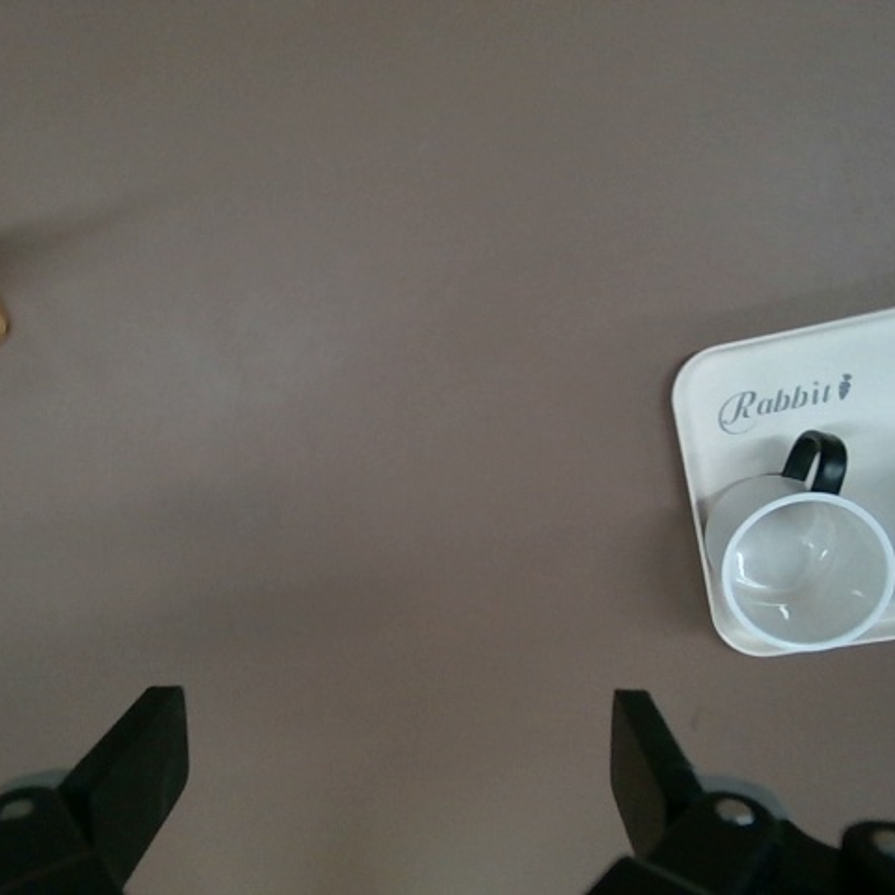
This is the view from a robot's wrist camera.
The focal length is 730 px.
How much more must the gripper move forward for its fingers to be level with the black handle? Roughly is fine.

29 centimetres

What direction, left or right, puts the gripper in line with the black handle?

right

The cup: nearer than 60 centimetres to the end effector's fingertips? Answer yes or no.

yes

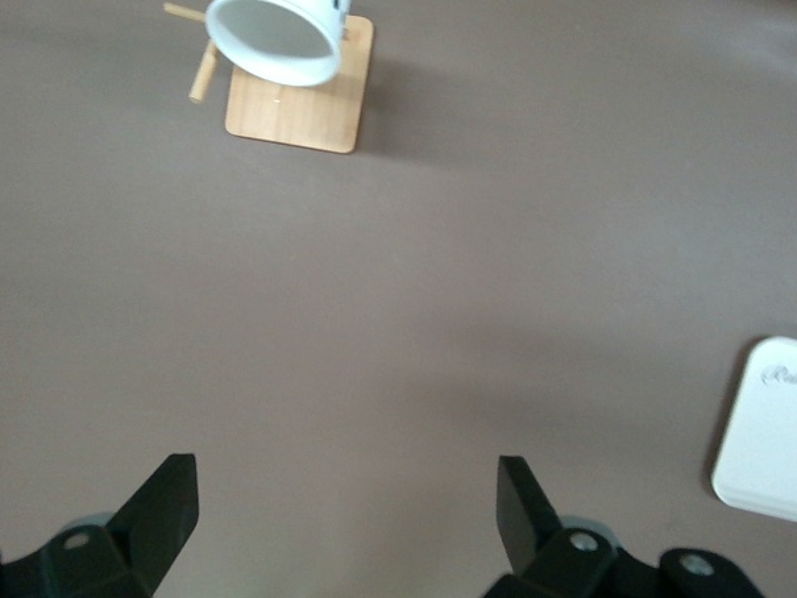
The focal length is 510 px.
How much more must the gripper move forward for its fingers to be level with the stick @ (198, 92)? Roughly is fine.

24 centimetres

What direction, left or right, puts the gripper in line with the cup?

left

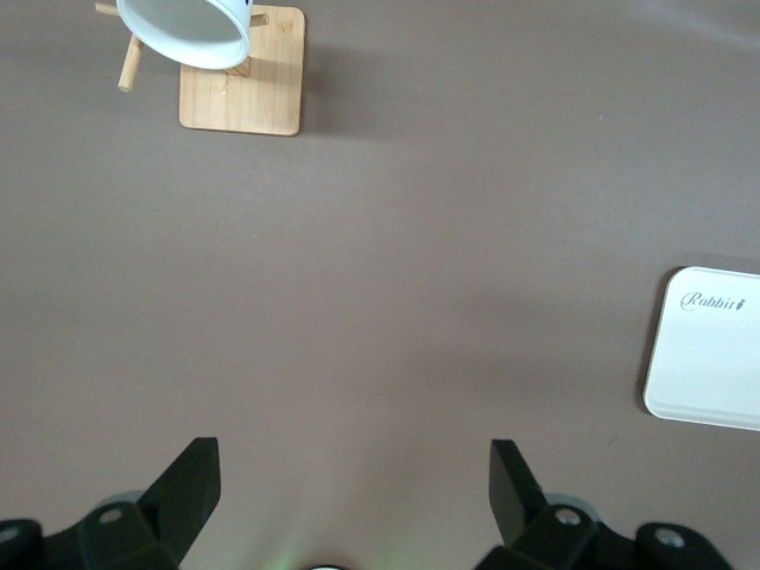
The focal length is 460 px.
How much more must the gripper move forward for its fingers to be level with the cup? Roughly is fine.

25 centimetres

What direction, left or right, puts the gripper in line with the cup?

left

